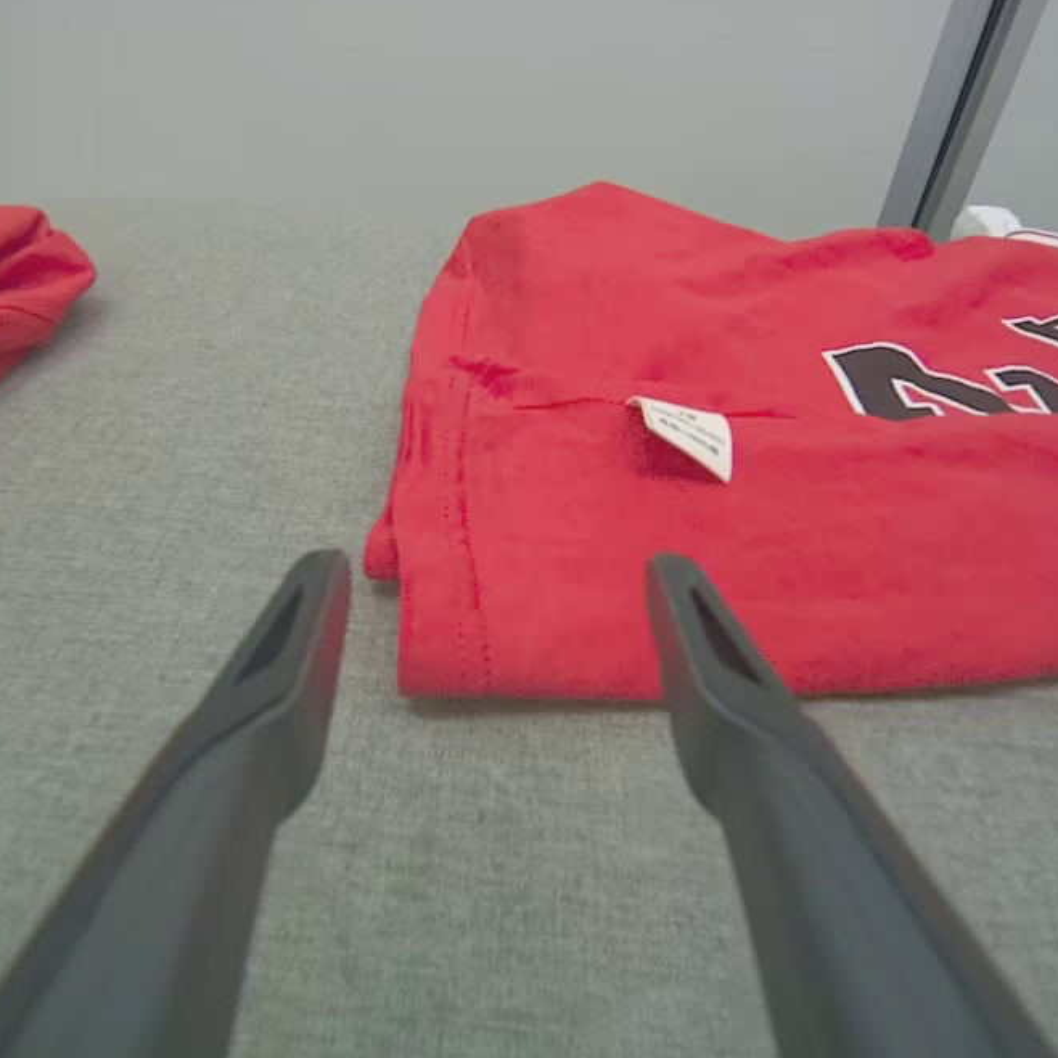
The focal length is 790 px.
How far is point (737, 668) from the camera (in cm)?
8.3
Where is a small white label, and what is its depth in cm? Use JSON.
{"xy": [693, 430], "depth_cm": 19.7}
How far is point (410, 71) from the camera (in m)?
0.628
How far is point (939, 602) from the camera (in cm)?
16.9
